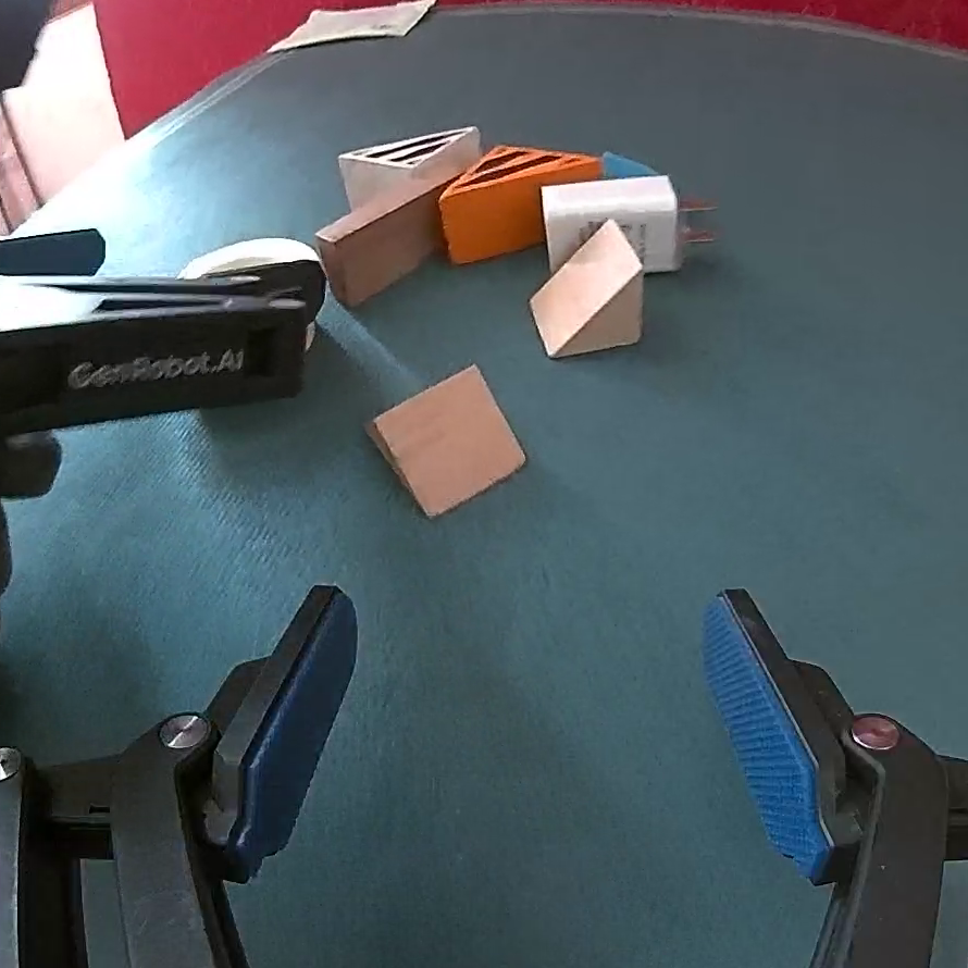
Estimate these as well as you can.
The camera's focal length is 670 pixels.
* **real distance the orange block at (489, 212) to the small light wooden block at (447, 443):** 99 millimeters
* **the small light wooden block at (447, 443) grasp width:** 30 millimeters
